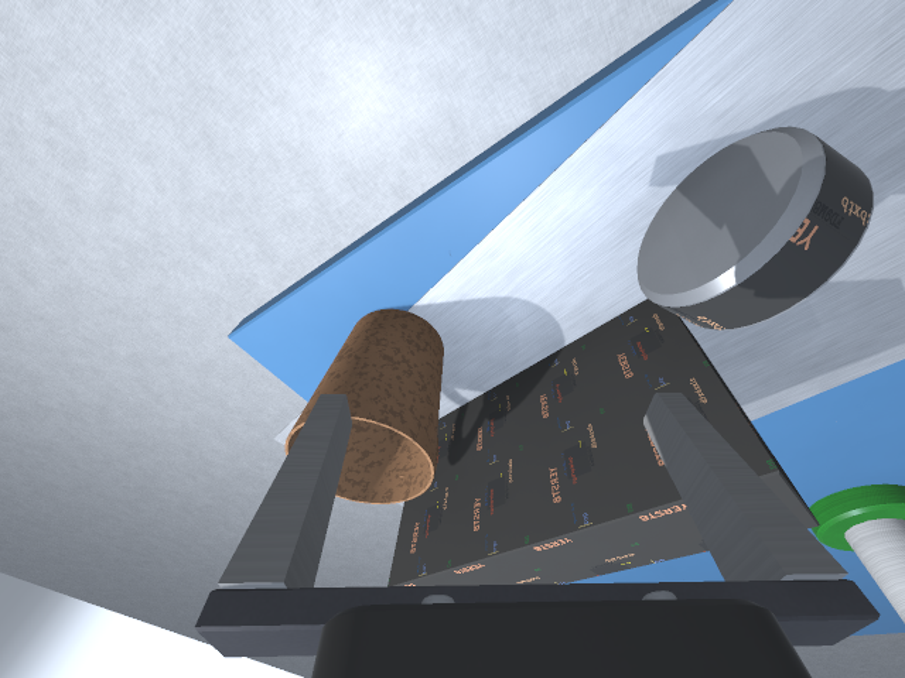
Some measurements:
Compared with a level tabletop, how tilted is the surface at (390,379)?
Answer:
about 87 degrees
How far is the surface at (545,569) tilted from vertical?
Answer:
about 90 degrees
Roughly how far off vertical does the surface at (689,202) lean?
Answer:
about 0 degrees
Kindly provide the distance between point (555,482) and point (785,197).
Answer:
about 16 centimetres
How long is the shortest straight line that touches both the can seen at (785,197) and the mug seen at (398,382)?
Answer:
about 13 centimetres
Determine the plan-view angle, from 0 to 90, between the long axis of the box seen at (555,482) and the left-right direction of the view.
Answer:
about 44 degrees
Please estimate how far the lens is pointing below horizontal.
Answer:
about 51 degrees
